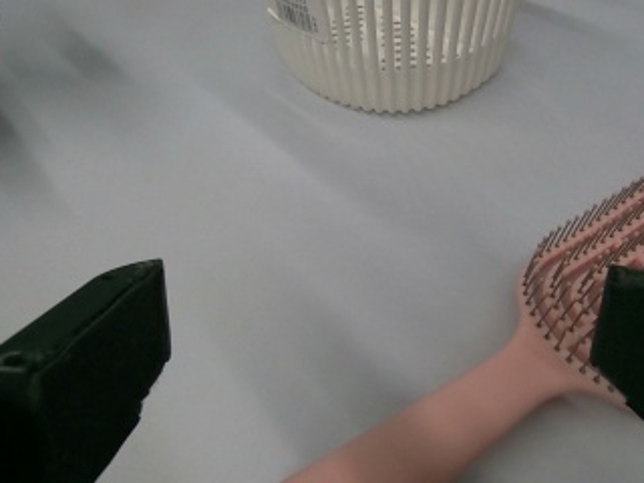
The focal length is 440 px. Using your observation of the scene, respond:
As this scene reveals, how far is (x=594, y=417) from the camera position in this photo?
0.146 metres

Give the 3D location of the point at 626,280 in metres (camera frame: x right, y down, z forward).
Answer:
(0.057, 0.007, 0.079)

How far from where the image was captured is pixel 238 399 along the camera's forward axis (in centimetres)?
17.1

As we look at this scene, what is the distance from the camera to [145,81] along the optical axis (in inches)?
11.93

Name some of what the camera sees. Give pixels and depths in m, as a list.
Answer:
- white basket [391, 51]: 0.208 m
- pink hairbrush [554, 296]: 0.161 m

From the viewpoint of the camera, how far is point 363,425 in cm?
15.8

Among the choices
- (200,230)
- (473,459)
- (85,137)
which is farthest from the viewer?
(85,137)

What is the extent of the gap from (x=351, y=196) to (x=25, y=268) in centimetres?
17.0

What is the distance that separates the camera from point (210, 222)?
223 millimetres

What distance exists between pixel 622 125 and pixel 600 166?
0.103 ft

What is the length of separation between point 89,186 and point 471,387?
0.228 m

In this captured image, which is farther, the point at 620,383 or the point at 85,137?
the point at 85,137

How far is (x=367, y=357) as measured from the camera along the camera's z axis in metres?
0.172

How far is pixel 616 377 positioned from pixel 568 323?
0.081 m

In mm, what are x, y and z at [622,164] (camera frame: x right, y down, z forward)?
(143, -37, 202)

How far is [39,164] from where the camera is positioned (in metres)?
0.271

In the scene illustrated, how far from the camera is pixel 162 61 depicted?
1.033ft

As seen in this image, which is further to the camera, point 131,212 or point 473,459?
point 131,212
